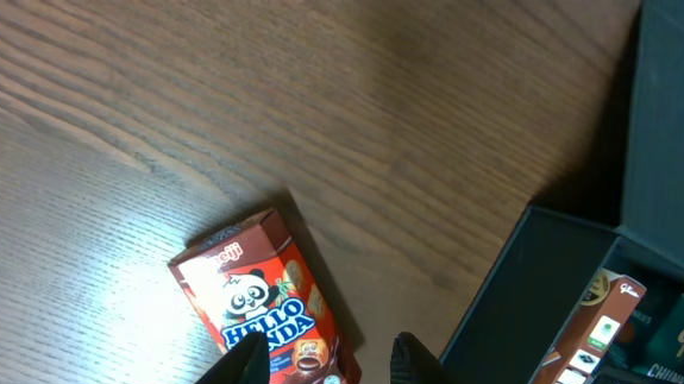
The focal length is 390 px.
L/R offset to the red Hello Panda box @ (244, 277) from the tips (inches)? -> Left: 2.0 inches
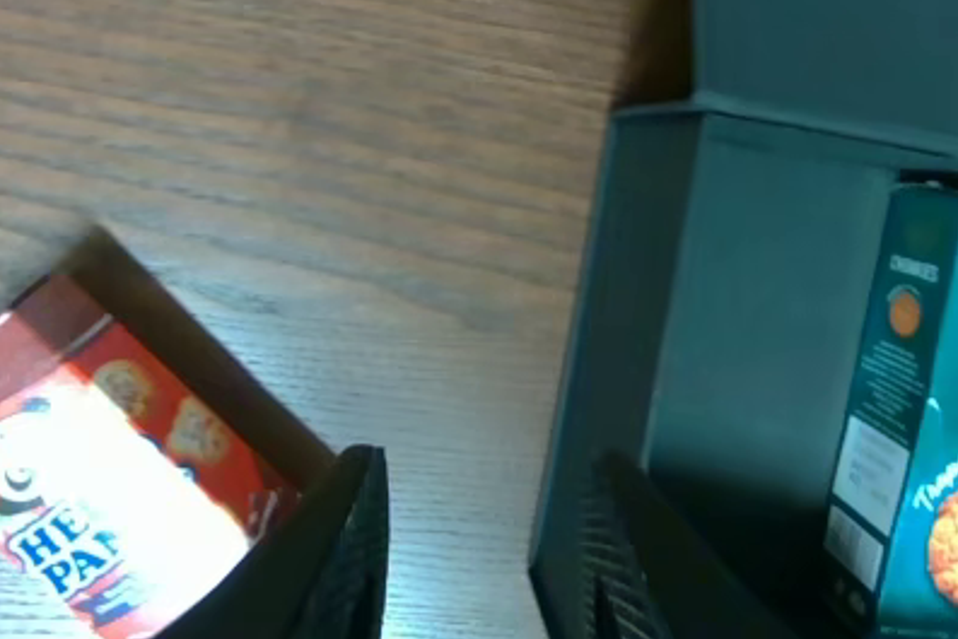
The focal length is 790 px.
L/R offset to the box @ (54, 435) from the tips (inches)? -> Left: 5.1 inches
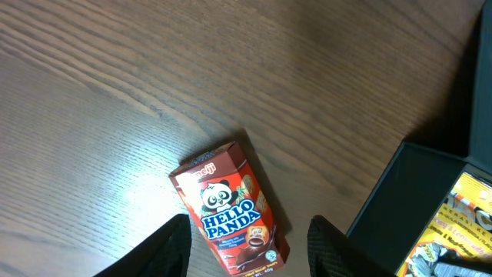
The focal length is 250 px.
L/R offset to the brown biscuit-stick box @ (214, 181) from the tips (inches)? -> Left: 1.3 inches
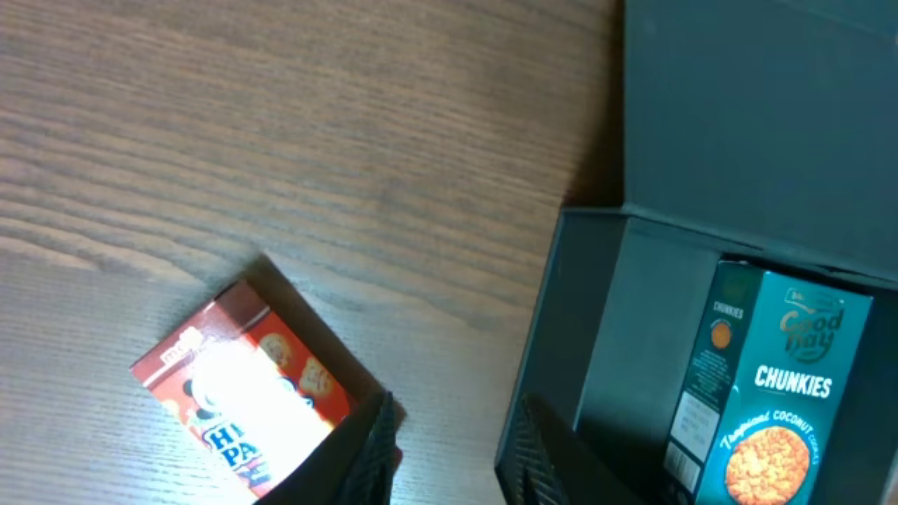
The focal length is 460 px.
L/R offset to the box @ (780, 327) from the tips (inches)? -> Right: 7.8 inches
